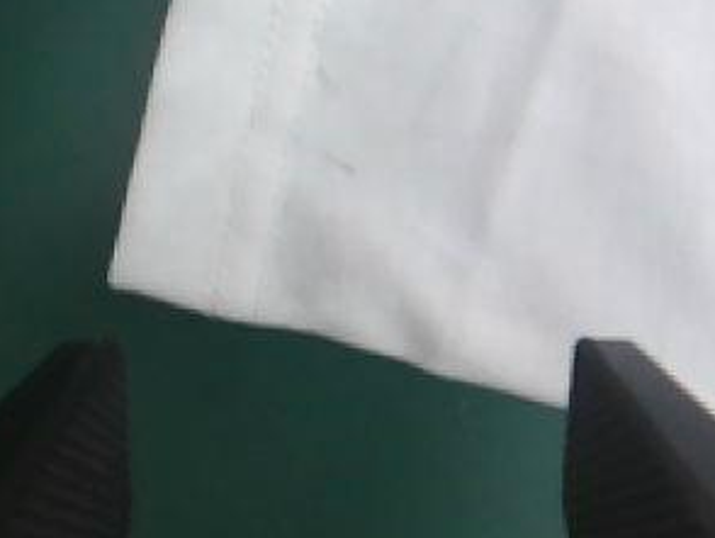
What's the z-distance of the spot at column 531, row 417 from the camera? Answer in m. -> 0.180m
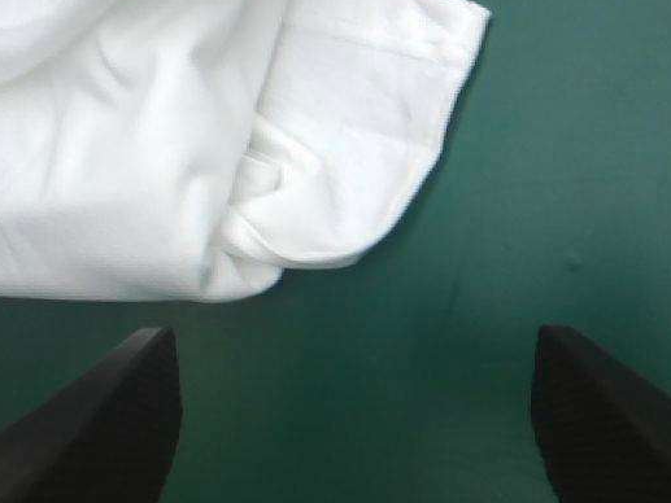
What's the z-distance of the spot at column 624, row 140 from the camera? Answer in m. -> 0.194m
